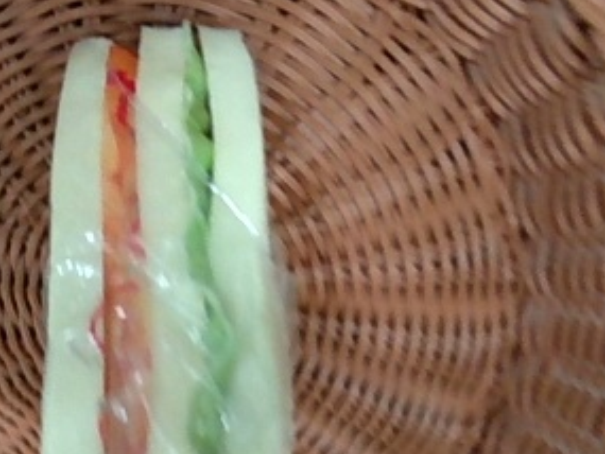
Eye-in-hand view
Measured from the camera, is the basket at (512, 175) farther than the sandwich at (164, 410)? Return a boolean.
True
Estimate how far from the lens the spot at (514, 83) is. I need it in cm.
22.2 centimetres
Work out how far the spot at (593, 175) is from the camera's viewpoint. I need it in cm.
21.4 centimetres
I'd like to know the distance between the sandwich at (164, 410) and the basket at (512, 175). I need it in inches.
5.1 inches
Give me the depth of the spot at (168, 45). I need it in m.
0.196 metres
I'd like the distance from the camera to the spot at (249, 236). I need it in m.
0.181 metres
